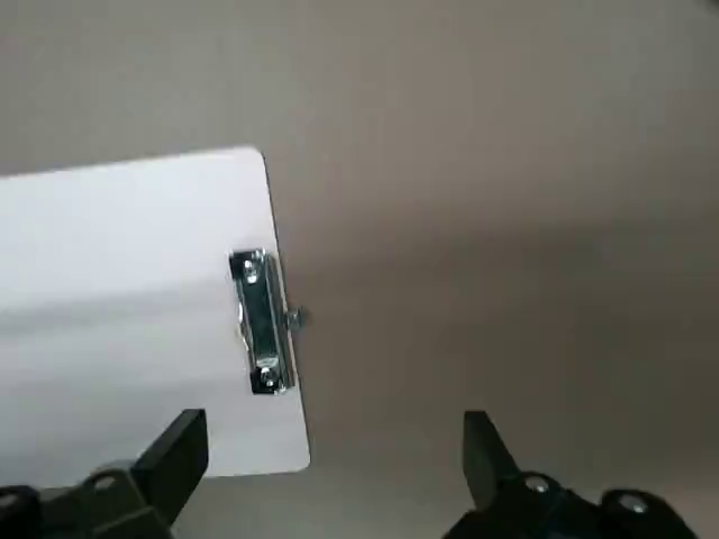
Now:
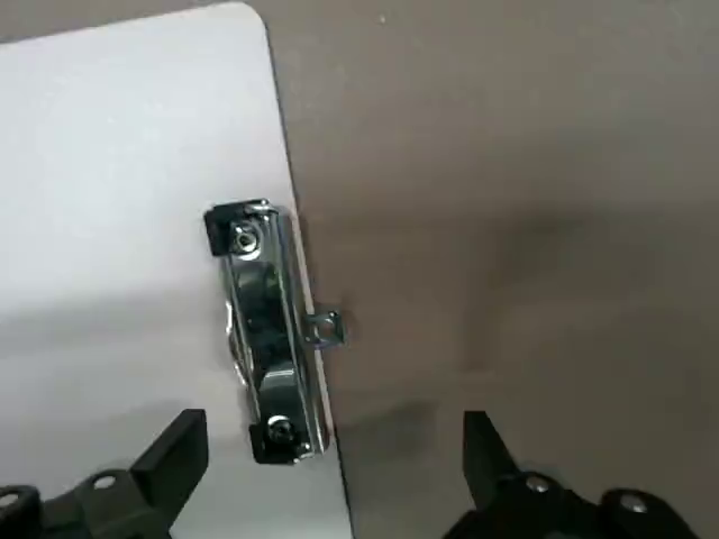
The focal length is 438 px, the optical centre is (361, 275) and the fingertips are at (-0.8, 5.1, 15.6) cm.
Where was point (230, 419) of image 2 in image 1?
[237, 368]
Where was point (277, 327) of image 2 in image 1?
[267, 318]
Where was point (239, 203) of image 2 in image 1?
[248, 251]
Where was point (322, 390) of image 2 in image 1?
[292, 355]
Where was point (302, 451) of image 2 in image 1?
[279, 388]
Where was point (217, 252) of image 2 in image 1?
[235, 277]
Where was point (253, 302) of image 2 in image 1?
[254, 306]
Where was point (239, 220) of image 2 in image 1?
[248, 260]
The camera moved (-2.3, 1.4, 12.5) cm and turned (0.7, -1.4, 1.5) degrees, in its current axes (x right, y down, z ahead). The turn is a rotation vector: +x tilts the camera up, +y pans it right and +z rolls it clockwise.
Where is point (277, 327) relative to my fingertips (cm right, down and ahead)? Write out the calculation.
In image 1: (267, 318)
Lens distortion: small
Corrected for the turn = (267, 318) rotated by (-0.7, 1.4, -1.5) degrees = (279, 325)
Disparity in x = 279 - 277 = 2 px, too small to triangulate
Estimated depth ≈ 14.7 cm
Right of the camera = (x - centre x) × depth / focal length = (277 - 361) × 14.7 / 438 = -2.8 cm
Down from the camera = (y - centre y) × depth / focal length = (327 - 275) × 14.7 / 438 = 1.7 cm
From the fingertips = (right, down, depth) - fingertips = (-2.8, 1.7, 14.7) - (-0.8, 5.1, 15.6) = (-2.0, -3.4, -0.9) cm
Between the fingers? no
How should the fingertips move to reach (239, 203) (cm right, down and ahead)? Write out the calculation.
In image 1: (248, 251)
Lens distortion: small
Corrected for the turn = (248, 251) rotated by (-0.7, 1.4, -1.5) degrees = (259, 259)
Disparity in y = 259 - 203 = 56 px
Pixels from centre = 259 - 275 = -16 px
Depth = (focal length × move down - pixels from centre × move ahead) / disparity = (438 × 1.4 - (-16) × 12.5) / 56 = (613.2 - (-200)) / 56 = 813.2 / 56 = 14.5 cm
Right of the camera = (x - centre x) × depth / focal length = (239 - 361) × 14.5 / 438 = -4.0 cm
Down from the camera = (y - centre y) × depth / focal length = (203 - 275) × 14.5 / 438 = -2.4 cm
From the fingertips = (right, down, depth) - fingertips = (-4.0, -2.4, 14.5) - (-0.8, 5.1, 15.6) = (-3.2, -7.5, -1.1) cm
Between the fingers? no
